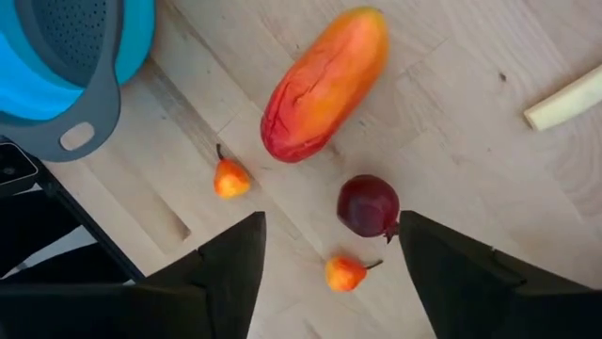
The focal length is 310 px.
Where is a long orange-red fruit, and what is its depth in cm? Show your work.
Position in the image: (326, 83)
Endpoints: (298, 60), (355, 107)
Span in the image = √((355 − 298)² + (107 − 60)²) = 74 px
True span ≈ 4.7 cm
Depth = focal length × true span / span in the image = 310 × 4.7 / 74 = 19.7 cm
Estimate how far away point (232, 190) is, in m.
0.252
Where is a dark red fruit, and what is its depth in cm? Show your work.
Position in the image: (369, 199)
Endpoints: (363, 236), (376, 177)
Span in the image = √((376 − 363)² + (236 − 177)²) = 60 px
True span ≈ 4.5 cm
Depth = focal length × true span / span in the image = 310 × 4.5 / 60 = 23.2 cm
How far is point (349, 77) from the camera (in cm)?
18.6
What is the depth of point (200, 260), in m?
0.069
